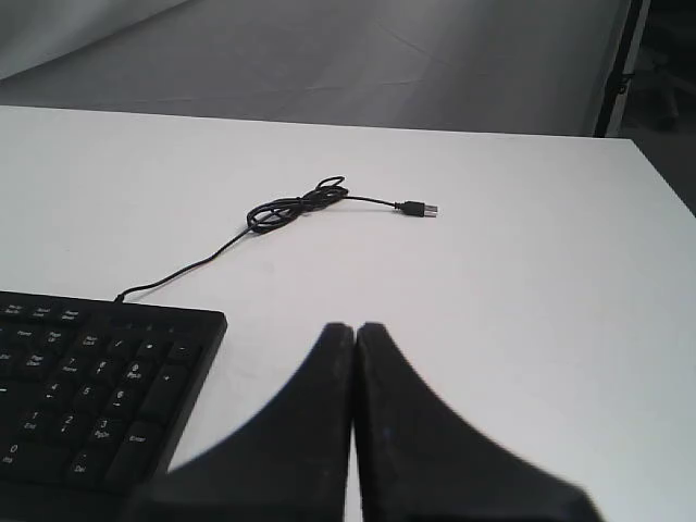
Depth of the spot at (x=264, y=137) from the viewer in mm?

Approximately 644 millimetres.

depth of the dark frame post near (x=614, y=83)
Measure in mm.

Approximately 1046 millimetres.

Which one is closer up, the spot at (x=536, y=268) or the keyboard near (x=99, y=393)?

The keyboard near (x=99, y=393).

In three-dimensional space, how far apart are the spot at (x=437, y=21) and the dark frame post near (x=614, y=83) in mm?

Approximately 365 millimetres.

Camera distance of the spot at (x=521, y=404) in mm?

Approximately 330 millimetres.

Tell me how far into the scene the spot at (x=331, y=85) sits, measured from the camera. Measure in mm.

Approximately 1128 millimetres.

